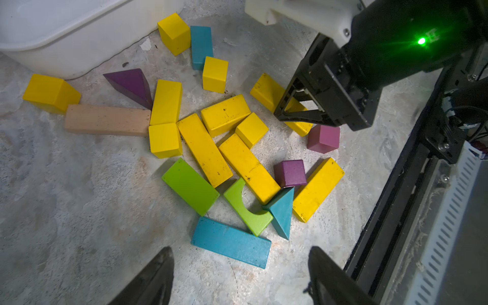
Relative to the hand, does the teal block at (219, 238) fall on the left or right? left
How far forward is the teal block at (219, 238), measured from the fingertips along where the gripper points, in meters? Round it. 0.07
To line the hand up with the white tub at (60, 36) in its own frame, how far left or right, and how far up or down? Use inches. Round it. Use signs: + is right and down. -7, -4
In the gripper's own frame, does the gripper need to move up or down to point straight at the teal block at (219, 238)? down
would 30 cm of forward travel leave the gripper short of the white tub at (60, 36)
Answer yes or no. No
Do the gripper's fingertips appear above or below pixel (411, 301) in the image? Above
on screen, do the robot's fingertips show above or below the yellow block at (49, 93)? Below
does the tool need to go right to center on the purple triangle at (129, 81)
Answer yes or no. No
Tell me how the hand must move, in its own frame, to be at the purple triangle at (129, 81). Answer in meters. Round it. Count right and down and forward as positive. -0.13, -0.07, 0.15
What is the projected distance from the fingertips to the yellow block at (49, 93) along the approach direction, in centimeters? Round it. 13
